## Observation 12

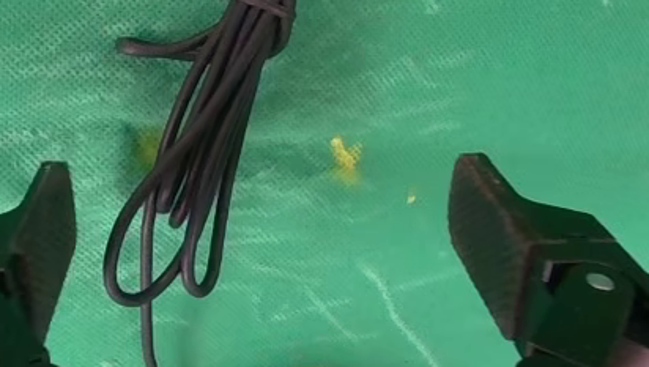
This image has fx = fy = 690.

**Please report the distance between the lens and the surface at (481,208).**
0.145 m

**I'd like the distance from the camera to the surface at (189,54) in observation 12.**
0.159 m

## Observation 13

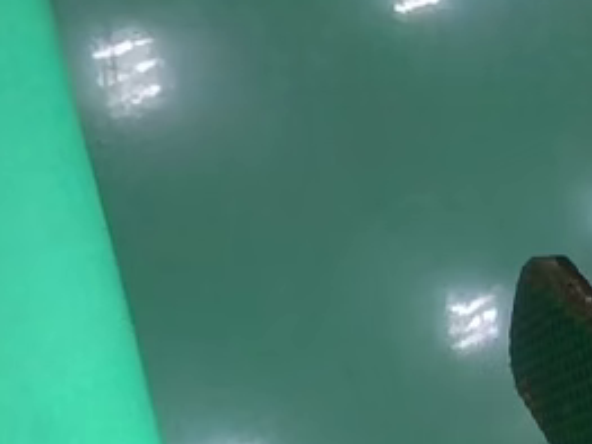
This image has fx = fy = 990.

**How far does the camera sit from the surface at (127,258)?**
0.473 m

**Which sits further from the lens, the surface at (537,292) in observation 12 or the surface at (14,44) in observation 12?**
the surface at (14,44) in observation 12

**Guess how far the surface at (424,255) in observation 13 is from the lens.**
0.662 m

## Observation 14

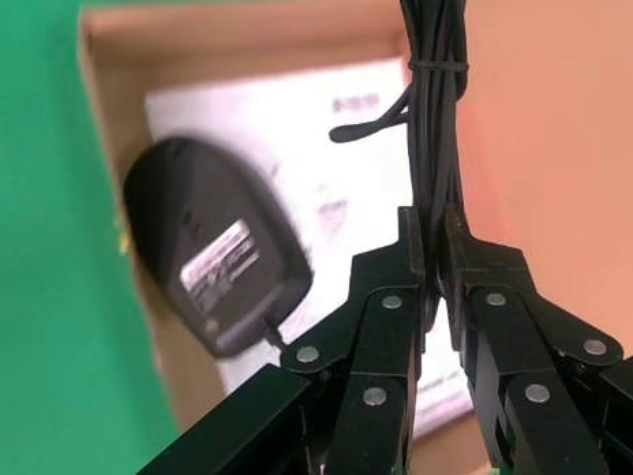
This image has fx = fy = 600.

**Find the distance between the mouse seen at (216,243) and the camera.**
0.273 m

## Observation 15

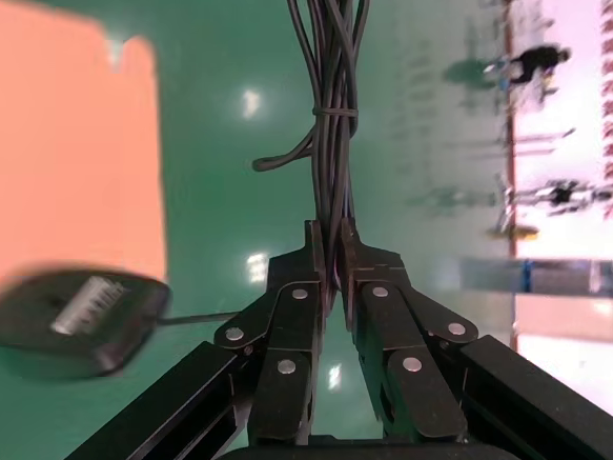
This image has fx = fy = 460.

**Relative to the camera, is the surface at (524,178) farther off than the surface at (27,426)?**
yep

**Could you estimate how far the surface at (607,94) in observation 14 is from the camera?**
0.336 m

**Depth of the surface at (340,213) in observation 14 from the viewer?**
0.322 m

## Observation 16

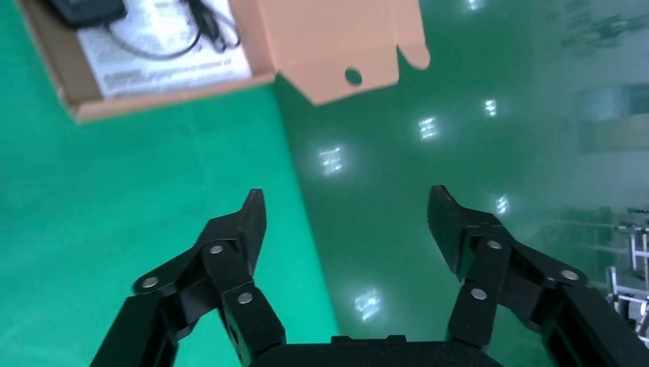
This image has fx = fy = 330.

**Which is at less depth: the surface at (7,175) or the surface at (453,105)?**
the surface at (7,175)

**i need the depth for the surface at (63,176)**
0.272 m

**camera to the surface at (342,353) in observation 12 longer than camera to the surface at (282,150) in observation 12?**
yep

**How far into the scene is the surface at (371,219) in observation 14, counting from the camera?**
0.329 m

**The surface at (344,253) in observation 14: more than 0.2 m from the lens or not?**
yep

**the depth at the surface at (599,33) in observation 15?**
3.939 m

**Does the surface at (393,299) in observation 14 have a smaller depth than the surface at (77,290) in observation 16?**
yep

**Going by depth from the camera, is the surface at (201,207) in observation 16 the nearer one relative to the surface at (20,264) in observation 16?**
nope

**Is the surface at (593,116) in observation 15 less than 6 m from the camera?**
yep

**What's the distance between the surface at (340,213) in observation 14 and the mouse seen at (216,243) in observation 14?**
0.077 m

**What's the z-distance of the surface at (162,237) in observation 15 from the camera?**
0.575 m

